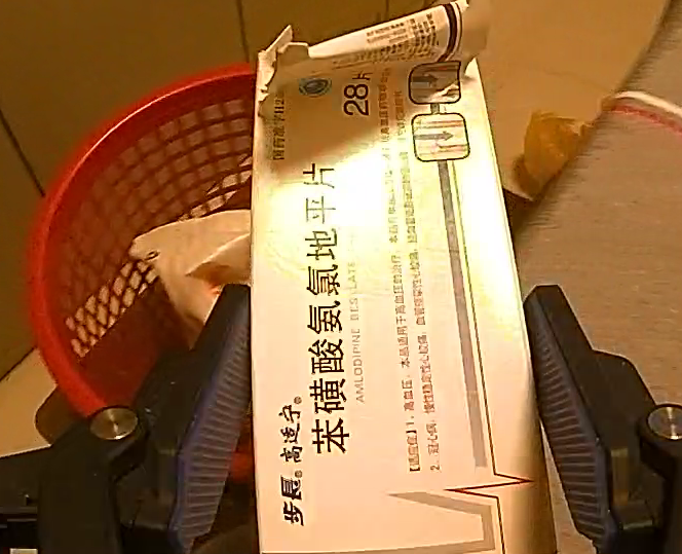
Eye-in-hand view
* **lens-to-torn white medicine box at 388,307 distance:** 113 mm.
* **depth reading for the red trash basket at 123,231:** 318 mm.
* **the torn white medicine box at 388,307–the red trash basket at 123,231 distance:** 240 mm.
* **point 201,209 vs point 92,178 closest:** Point 92,178.
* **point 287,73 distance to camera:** 128 mm.
